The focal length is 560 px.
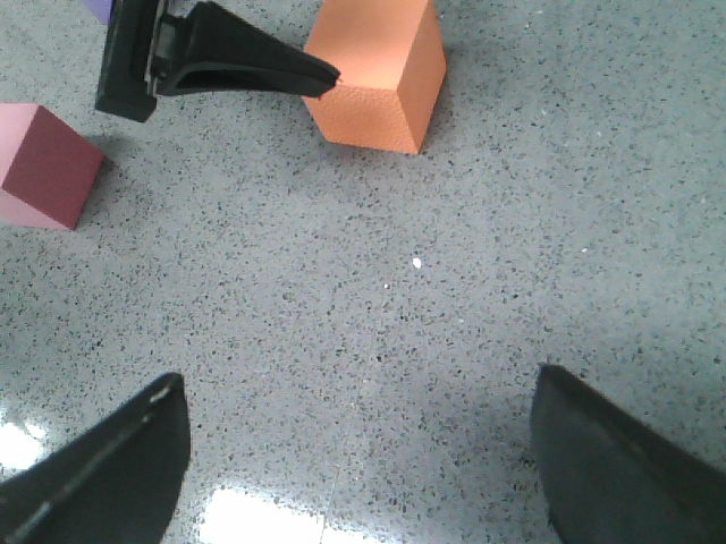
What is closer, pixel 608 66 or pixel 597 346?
pixel 597 346

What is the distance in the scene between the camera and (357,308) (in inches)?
11.82

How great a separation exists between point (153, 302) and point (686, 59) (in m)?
0.330

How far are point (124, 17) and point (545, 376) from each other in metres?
0.198

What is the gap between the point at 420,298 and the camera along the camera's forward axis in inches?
11.54

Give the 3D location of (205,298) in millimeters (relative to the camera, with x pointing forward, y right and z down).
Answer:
(328, -90, 23)

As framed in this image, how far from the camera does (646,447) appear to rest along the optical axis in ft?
0.273

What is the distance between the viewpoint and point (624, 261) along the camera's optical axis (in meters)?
0.273

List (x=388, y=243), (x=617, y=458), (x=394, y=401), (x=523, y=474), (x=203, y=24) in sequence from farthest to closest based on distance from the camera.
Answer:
(x=388, y=243) > (x=394, y=401) > (x=523, y=474) > (x=203, y=24) > (x=617, y=458)

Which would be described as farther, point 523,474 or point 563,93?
point 563,93

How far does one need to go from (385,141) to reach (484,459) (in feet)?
0.587

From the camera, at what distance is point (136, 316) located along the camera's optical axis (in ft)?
1.101

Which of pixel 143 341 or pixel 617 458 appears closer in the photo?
pixel 617 458

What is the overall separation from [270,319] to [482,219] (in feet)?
0.422

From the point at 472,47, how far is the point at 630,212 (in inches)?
5.60

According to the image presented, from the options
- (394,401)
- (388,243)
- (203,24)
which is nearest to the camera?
(203,24)

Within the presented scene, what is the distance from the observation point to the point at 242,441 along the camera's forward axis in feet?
0.948

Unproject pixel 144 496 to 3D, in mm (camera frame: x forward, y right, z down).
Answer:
(93, -35, 39)

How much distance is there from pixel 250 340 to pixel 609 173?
0.211 m

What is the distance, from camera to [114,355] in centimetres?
33.0

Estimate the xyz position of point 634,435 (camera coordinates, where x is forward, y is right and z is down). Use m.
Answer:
(0.086, 0.042, 0.027)

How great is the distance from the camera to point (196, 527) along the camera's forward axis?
0.279 metres

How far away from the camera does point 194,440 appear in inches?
11.66
